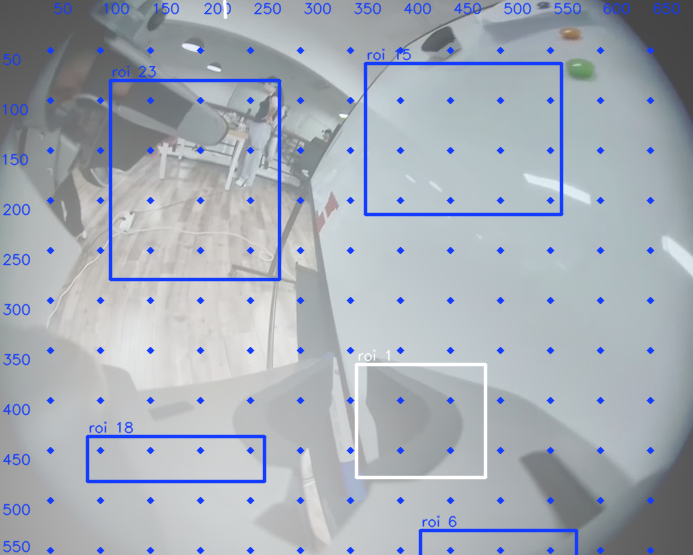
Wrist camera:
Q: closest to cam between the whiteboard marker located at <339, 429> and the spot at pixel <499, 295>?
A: The spot at pixel <499, 295> is the nearer one.
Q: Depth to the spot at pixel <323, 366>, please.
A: 9.6 cm or so.
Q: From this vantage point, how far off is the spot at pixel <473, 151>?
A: About 10.0 cm.
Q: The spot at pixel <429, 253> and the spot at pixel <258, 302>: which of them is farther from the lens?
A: That's the spot at pixel <258, 302>.
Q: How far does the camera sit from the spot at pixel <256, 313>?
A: The spot at pixel <256, 313> sits about 100.2 cm away.
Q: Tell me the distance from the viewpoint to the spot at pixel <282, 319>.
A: Its depth is about 110.9 cm.
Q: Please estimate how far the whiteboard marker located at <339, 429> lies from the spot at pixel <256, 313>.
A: ~108.9 cm
